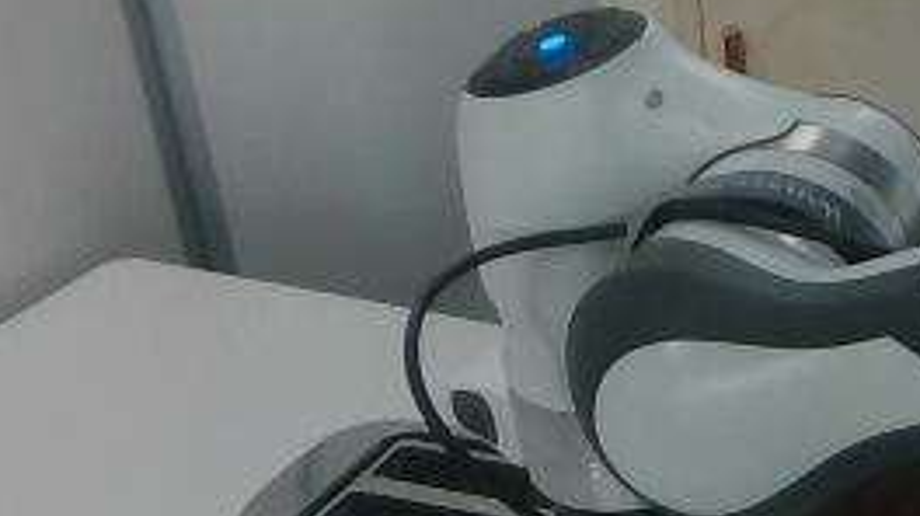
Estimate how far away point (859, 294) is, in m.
0.642
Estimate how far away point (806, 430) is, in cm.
66.0
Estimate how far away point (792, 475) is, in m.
0.673
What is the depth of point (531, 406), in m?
0.807
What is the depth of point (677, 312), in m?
0.659
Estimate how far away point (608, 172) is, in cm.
74.0
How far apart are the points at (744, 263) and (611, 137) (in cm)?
9.5
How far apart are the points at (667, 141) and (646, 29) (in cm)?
4.1
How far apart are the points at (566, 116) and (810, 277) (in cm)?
12.3
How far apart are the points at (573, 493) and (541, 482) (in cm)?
1.8
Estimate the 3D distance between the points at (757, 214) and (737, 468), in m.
0.086
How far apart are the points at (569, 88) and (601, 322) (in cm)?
9.8
